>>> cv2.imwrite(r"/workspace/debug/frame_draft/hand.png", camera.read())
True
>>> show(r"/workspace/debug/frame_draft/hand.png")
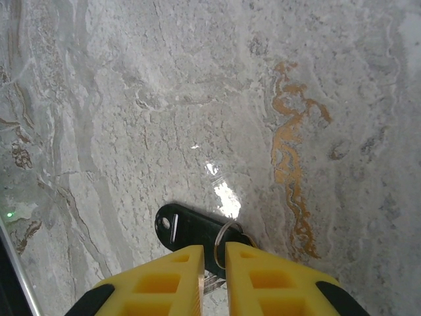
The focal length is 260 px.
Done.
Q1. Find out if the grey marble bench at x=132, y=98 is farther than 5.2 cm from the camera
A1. Yes.

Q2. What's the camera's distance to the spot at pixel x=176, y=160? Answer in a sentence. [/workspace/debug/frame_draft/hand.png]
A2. The depth at the spot at pixel x=176, y=160 is 11.6 cm.

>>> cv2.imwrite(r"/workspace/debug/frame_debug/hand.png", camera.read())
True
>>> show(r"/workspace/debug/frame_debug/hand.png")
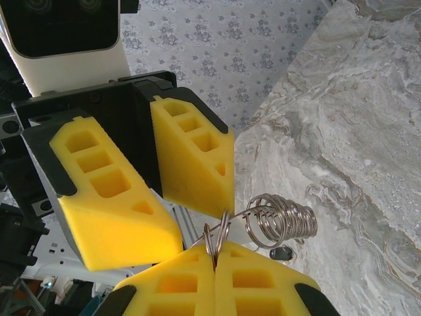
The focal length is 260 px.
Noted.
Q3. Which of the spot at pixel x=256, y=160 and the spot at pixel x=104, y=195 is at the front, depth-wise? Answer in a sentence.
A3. Of the two, the spot at pixel x=256, y=160 and the spot at pixel x=104, y=195, the one nearest the camera is the spot at pixel x=104, y=195.

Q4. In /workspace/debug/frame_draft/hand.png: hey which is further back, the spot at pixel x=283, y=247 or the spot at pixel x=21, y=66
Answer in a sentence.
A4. Of the spot at pixel x=283, y=247 and the spot at pixel x=21, y=66, the more remote from the camera is the spot at pixel x=21, y=66.

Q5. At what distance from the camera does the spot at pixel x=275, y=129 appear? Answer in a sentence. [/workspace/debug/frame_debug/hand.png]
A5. From where the picture was taken, the spot at pixel x=275, y=129 is about 61.4 cm away.

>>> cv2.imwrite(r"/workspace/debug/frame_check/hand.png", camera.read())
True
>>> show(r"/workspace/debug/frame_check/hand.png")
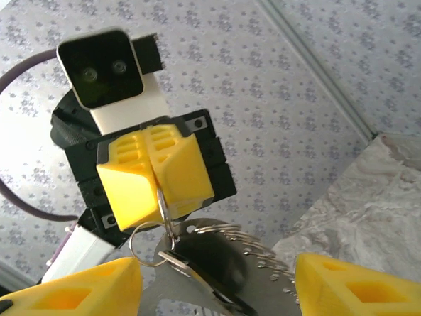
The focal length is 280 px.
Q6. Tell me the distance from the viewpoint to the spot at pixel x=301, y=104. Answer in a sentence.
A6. The camera is separated from the spot at pixel x=301, y=104 by 84.0 cm.

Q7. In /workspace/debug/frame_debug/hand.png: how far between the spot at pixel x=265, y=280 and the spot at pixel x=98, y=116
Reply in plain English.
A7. Straight-line distance, the spot at pixel x=265, y=280 to the spot at pixel x=98, y=116: 10.6 cm.

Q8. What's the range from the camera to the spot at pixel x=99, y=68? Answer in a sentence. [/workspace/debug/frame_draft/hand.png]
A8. The depth at the spot at pixel x=99, y=68 is 13.3 cm.

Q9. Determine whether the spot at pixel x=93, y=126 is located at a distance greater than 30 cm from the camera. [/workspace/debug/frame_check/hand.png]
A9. No.

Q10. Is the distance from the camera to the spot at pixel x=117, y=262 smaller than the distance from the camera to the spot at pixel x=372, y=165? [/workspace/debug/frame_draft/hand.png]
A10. No.

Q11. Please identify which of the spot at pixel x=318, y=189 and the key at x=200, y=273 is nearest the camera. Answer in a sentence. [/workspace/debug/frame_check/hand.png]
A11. Comparing the spot at pixel x=318, y=189 with the key at x=200, y=273, the nearer to the camera is the key at x=200, y=273.

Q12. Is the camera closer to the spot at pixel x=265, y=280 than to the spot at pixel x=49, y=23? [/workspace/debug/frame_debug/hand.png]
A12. Yes.

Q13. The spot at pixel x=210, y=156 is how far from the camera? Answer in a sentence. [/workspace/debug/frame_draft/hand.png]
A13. The depth at the spot at pixel x=210, y=156 is 10.9 cm.

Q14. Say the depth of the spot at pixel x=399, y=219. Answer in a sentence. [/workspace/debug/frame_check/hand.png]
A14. The picture puts the spot at pixel x=399, y=219 at a depth of 58.0 cm.

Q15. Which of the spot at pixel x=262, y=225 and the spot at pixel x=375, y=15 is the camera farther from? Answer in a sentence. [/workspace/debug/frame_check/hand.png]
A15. Of the spot at pixel x=262, y=225 and the spot at pixel x=375, y=15, the one sitting further away is the spot at pixel x=262, y=225.

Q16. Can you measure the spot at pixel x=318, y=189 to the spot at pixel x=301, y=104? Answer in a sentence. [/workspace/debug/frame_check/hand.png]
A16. The spot at pixel x=318, y=189 and the spot at pixel x=301, y=104 are 28.4 cm apart.

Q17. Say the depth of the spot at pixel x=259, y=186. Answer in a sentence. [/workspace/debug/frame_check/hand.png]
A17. The spot at pixel x=259, y=186 lies at roughly 85.7 cm from the camera.

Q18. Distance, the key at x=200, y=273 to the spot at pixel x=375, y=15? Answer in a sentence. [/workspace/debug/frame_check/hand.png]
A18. As the crow flies, the key at x=200, y=273 to the spot at pixel x=375, y=15 is 64.1 cm.

